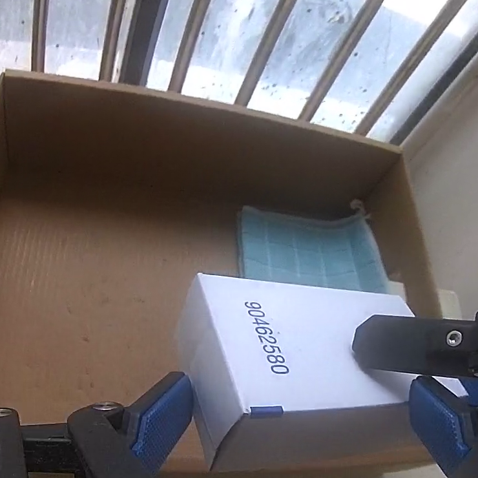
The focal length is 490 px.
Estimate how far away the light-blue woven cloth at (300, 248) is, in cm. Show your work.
Real span ≈ 12.8 cm
Edge pixels: (239, 244), (379, 254)
Apparent span = √((379 - 239)² + (254 - 244)²) = 140 px
Distance = focal length · real span / apparent span = 490 · 12.8 / 140 = 44.8 cm
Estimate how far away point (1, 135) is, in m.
0.305
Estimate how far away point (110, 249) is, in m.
0.376
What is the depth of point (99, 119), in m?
0.324
